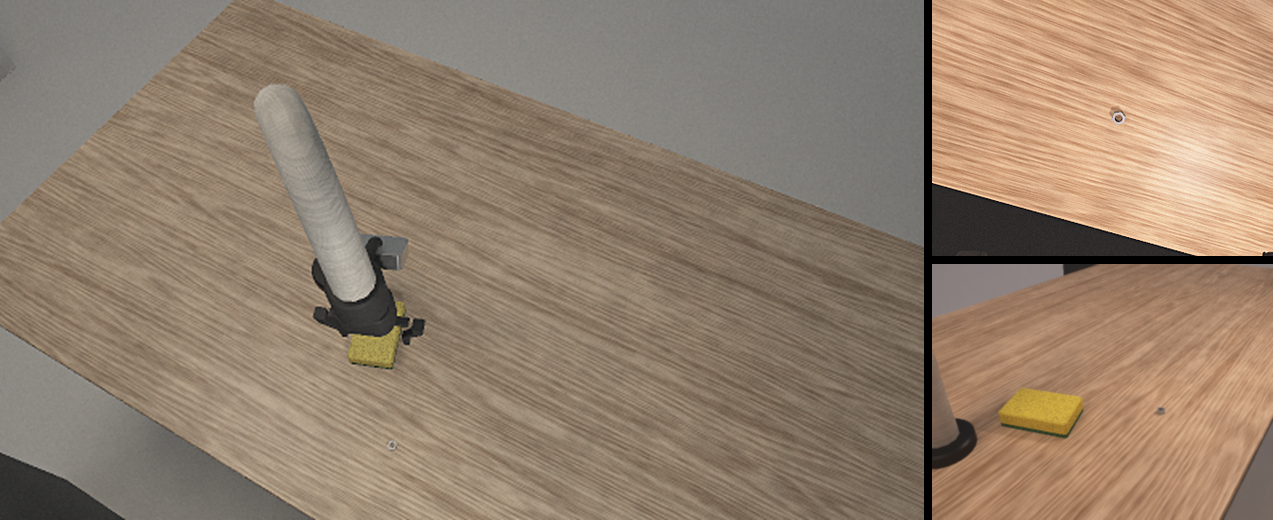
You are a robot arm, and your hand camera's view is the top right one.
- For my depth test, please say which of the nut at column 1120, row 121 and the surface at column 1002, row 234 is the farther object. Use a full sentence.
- Of the nut at column 1120, row 121 and the surface at column 1002, row 234, the one sitting further away is the surface at column 1002, row 234.
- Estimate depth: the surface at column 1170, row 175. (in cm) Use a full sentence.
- Measured from the camera, the surface at column 1170, row 175 is 40.3 cm away.
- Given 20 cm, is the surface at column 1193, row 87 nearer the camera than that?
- No.
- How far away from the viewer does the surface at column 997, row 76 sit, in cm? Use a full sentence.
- Measured from the camera, the surface at column 997, row 76 is 36.9 cm away.
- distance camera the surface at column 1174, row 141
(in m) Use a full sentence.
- The camera is separated from the surface at column 1174, row 141 by 0.387 m.
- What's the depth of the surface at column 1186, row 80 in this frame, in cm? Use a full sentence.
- Seen from the camera, the surface at column 1186, row 80 lies at a depth of 36.2 cm.
